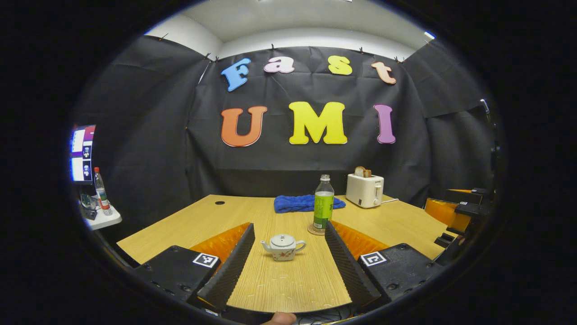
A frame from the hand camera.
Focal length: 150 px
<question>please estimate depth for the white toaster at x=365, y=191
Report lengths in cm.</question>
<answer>54.7 centimeters</answer>
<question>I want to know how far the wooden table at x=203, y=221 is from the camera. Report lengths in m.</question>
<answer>0.439 meters</answer>
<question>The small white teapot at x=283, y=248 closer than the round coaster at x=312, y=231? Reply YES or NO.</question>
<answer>YES</answer>
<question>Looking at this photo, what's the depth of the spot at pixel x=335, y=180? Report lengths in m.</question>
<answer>0.772 meters</answer>
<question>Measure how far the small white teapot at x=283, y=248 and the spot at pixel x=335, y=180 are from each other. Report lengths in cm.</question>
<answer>59.8 centimeters</answer>
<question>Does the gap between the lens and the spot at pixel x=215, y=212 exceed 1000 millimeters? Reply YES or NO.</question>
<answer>NO</answer>
